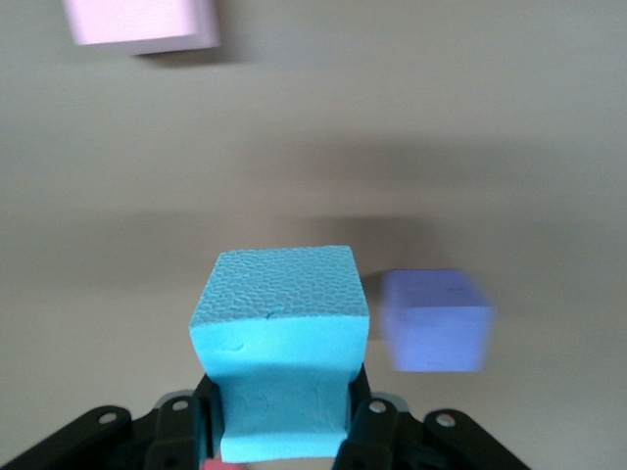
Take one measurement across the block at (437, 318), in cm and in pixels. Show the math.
Physical size ≈ 8.1 cm
Endpoints: (437, 270), (437, 371)
Apparent size = 371 − 270 = 101 px
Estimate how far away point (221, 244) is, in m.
0.318
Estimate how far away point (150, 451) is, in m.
0.089
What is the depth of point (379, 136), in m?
0.286
